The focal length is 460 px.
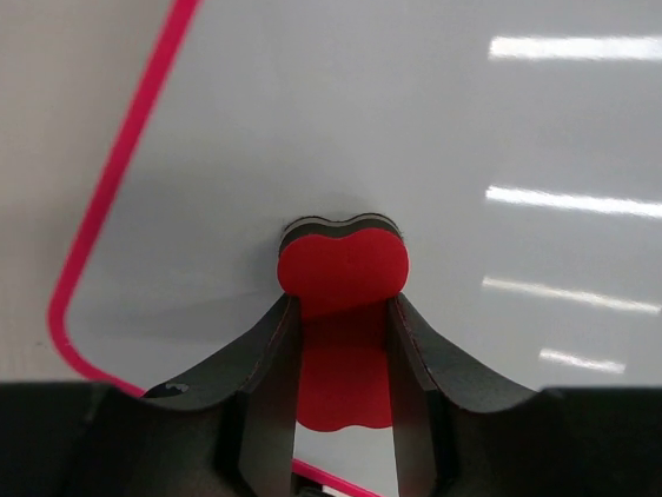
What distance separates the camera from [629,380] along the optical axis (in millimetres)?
154

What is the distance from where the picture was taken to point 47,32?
0.654ft

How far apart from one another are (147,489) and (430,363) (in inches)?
2.25

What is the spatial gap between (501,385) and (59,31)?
0.22 m

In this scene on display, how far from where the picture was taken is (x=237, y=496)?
2.72 inches

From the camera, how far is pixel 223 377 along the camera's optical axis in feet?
0.27

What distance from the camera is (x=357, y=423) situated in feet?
0.51

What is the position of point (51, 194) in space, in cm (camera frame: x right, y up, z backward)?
(-11.5, 2.2, -19.2)

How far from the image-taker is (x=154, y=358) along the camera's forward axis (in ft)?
0.62

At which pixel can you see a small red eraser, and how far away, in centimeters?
(343,267), 13.7 centimeters

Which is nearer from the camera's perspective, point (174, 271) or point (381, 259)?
point (381, 259)

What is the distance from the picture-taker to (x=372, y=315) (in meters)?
0.14

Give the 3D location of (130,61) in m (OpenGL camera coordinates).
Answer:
(-0.089, 0.083, -0.207)

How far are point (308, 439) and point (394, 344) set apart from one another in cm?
10.5

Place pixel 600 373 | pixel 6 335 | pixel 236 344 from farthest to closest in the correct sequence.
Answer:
pixel 6 335 → pixel 600 373 → pixel 236 344

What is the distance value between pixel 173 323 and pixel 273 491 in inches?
4.20

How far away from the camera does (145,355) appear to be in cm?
19.0

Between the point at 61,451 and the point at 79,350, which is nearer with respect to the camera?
the point at 61,451
